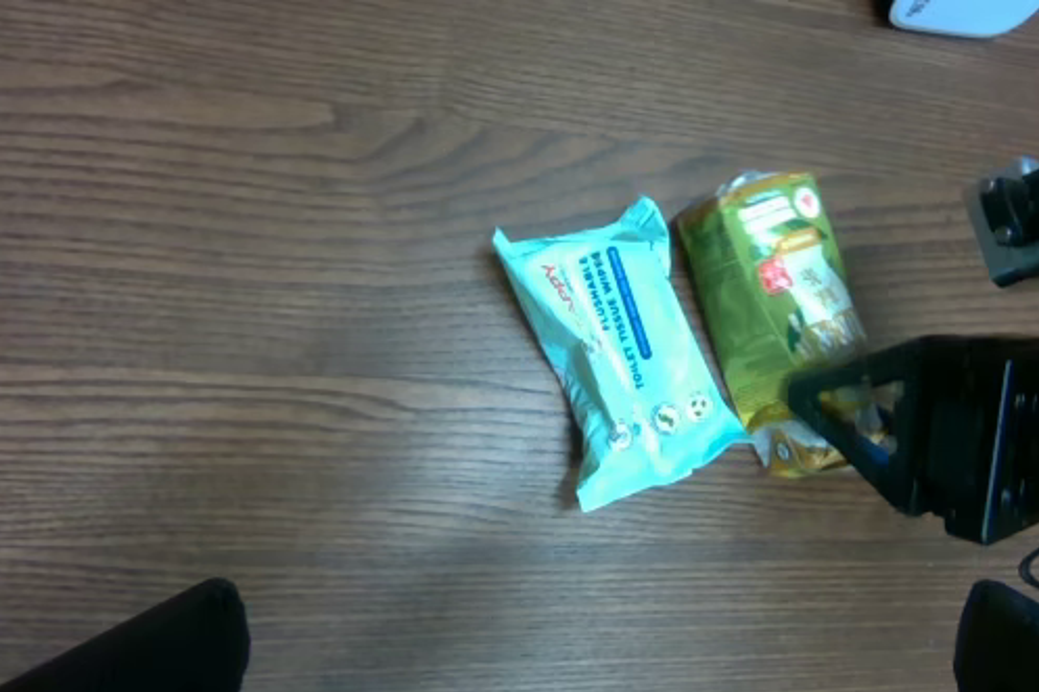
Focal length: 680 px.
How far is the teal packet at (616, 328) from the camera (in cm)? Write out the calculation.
Real size ~ 11.5 cm
Endpoints: (584, 230), (668, 484)
Size in pixels = sqrt((668 - 584)**2 + (484 - 230)**2) = 268 px
Depth = focal length * real size / size in pixels = 680 * 11.5 / 268 = 29.2 cm
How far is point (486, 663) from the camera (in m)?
0.29
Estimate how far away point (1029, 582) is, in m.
0.35
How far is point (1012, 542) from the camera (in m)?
0.36
